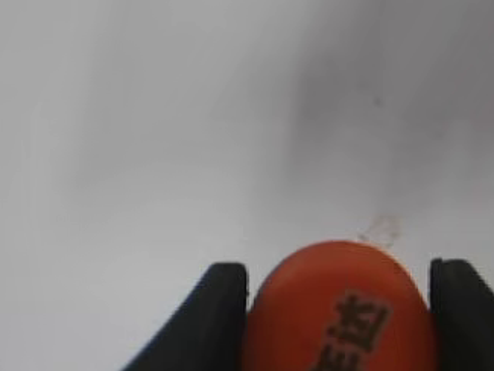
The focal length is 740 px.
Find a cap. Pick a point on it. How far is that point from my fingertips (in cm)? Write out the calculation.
Where the fingertips would meet: pixel (341, 319), depth ≈ 12.1 cm
Cap: pixel (338, 350), depth ≈ 9.9 cm
Ahead = object depth − fingertip depth = 9.9 − 12.1 = -2.2 cm
Right of the fingertips ≈ 0.0 cm
Down from the fingertips ≈ -0.1 cm
Total distance = √(ahead² + right² + down²) = √((-2.2)² + 0.0² + (-0.1)²) = 2.2 cm
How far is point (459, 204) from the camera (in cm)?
15.2
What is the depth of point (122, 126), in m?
0.153
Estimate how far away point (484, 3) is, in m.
0.143
